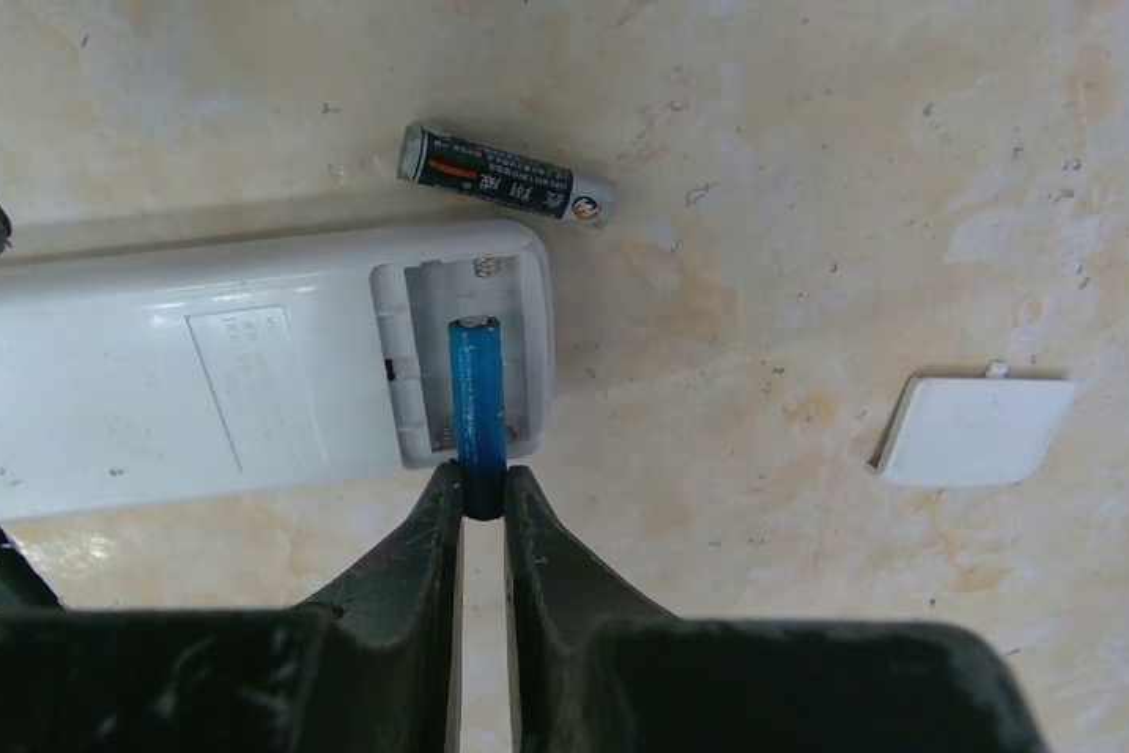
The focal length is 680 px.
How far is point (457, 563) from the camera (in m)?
0.10
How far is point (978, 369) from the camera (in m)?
0.18
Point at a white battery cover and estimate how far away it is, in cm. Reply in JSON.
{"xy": [973, 429], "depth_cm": 18.4}
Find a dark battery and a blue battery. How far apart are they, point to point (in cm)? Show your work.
Dark battery: pixel (504, 178), depth ≈ 12.7 cm
Blue battery: pixel (476, 404), depth ≈ 13.2 cm
Gap across the image ≈ 4.2 cm
Depth gap = 13.2 - 12.7 = 0.5 cm
Total distance = sqrt(gap across the image^2 + depth gap^2) = sqrt(4.2^2 + 0.5^2) = 4.2 cm
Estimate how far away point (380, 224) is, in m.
0.14
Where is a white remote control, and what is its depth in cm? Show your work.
Location: (153, 388)
Edges: (185, 246), (215, 494)
Span in the image = sqrt((215 - 185)^2 + (494 - 246)^2) = 250 px
Physical span ≈ 5.3 cm
Depth = focal length * physical span / span in the image = 680 * 5.3 / 250 = 14.4 cm
